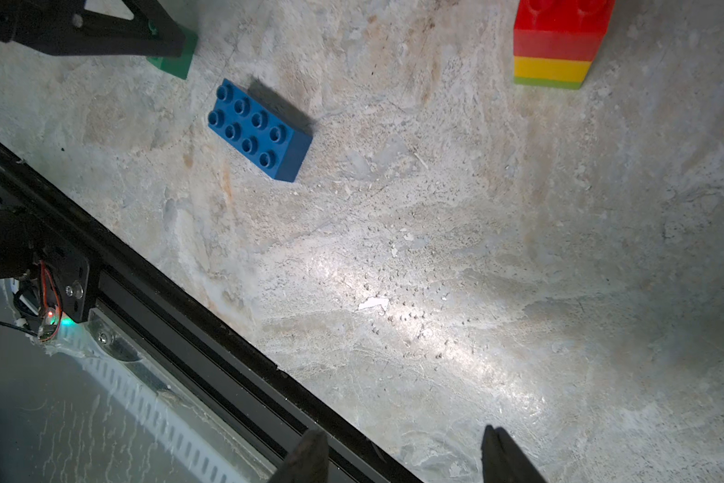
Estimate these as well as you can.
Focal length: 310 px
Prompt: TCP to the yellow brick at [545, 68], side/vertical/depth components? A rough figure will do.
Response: 6 centimetres right, 10 centimetres up, 10 centimetres forward

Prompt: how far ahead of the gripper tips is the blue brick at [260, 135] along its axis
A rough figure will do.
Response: 14 centimetres

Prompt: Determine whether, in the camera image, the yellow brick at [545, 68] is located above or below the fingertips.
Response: Above

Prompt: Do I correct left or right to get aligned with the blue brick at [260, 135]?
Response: Left

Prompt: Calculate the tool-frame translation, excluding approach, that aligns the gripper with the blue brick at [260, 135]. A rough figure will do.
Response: 9 centimetres left, 7 centimetres up

